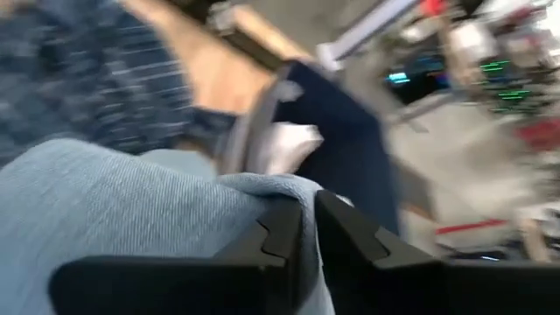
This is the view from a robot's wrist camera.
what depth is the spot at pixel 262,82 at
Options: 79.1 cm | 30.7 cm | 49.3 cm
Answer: 79.1 cm
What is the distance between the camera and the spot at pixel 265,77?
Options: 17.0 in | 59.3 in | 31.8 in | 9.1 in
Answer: 31.8 in
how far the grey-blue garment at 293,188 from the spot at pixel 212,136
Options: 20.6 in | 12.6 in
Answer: 20.6 in
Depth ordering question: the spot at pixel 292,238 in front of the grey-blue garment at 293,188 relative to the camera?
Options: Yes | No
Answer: Yes
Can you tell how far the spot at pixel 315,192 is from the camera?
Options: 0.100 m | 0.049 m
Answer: 0.100 m
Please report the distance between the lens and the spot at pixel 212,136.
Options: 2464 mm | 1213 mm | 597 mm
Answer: 597 mm
